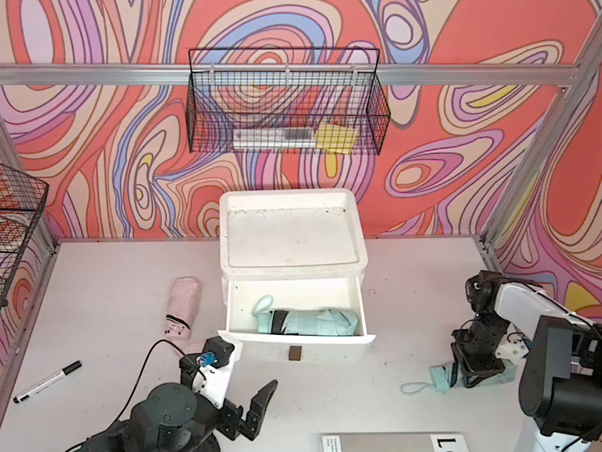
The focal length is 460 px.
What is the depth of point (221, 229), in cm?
88.3
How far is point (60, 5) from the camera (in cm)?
83.8
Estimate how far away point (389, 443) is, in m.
0.843
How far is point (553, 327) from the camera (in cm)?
55.6
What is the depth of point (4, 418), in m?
0.923
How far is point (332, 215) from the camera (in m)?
0.938
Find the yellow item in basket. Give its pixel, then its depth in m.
(333, 136), 0.924 m
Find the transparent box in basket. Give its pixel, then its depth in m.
(248, 138), 0.834 m
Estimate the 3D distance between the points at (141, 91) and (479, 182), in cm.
82.8
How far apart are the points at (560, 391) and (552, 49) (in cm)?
71.4
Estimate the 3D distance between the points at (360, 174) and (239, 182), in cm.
29.7
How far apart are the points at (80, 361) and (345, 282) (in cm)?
58.3
